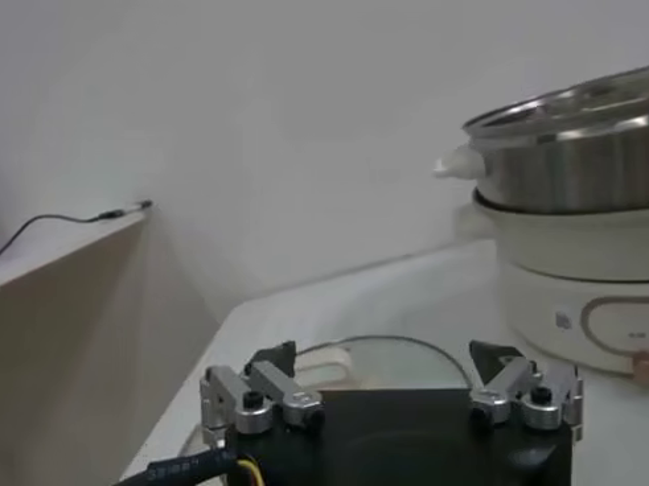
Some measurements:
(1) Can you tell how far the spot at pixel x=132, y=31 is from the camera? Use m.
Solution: 0.71 metres
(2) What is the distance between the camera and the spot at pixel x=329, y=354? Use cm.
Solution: 39 centimetres
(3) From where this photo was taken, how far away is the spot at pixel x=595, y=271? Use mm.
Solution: 307 millimetres
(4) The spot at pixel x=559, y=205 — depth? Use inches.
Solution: 12 inches
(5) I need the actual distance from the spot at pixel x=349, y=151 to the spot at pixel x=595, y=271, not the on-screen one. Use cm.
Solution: 48 centimetres
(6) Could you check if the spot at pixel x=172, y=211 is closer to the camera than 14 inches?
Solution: nope
